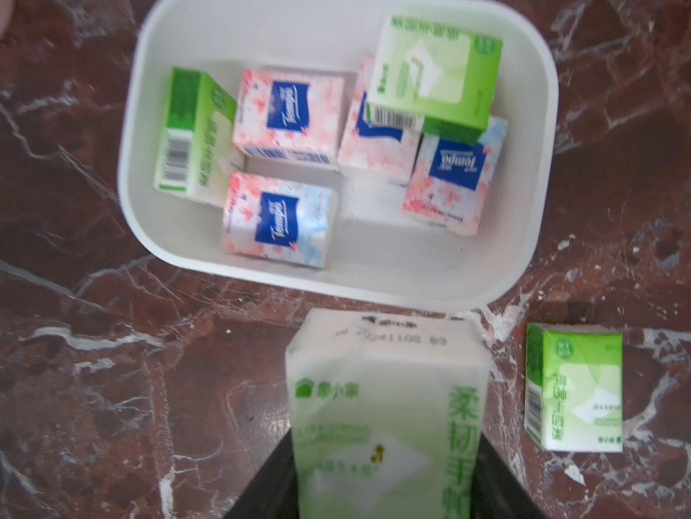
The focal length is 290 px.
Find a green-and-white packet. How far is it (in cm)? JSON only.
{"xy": [388, 381], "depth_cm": 7.1}
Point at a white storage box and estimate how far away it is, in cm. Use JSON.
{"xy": [129, 158], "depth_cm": 17.4}
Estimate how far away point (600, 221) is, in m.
0.220
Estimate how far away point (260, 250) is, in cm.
20.2
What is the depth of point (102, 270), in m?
0.241
